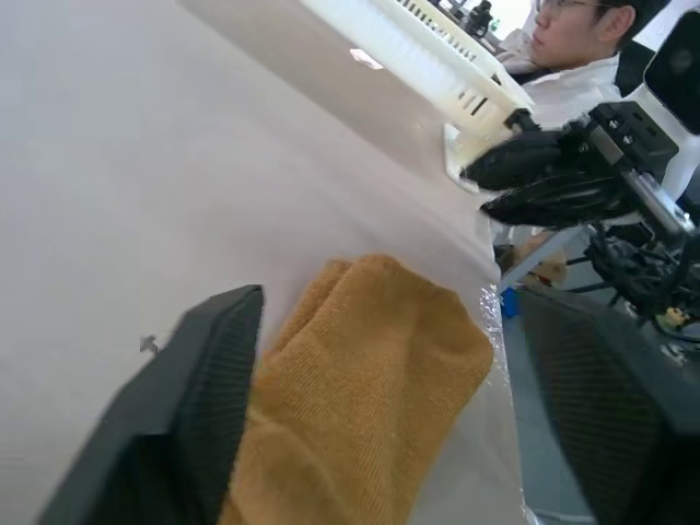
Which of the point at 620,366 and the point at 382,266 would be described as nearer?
the point at 620,366

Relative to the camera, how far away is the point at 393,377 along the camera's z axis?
189 mm

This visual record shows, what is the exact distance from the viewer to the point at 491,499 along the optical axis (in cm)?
18.9

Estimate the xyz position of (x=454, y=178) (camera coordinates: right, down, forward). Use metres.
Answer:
(0.108, -0.092, 0.453)

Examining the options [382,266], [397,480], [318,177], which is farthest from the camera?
[318,177]

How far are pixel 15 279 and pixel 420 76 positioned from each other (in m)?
0.337

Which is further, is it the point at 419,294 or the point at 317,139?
the point at 317,139

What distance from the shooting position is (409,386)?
0.196 metres

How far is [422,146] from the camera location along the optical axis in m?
0.466

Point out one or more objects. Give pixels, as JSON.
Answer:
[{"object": "person", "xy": [569, 45]}]

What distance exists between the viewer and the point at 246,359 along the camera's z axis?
3.44 inches

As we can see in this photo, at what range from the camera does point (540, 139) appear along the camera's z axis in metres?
0.230

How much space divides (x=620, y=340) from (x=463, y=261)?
26.5 centimetres

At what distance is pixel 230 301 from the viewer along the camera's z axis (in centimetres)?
8.8

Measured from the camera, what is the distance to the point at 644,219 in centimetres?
21.1

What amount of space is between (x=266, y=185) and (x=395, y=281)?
0.306 feet

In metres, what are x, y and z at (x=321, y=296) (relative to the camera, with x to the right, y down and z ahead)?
(-0.014, 0.014, 0.197)
